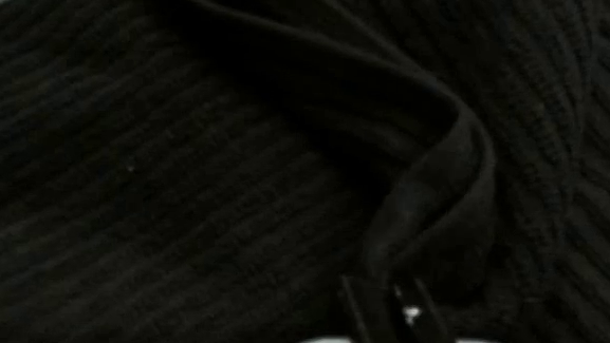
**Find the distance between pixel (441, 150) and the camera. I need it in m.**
0.175 metres

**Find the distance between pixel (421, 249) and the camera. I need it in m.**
0.169 metres

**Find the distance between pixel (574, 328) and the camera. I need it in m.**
0.184 metres

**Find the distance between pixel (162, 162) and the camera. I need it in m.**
0.200 metres

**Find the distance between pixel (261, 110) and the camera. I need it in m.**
0.207 metres

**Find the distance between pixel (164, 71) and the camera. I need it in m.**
0.212 metres

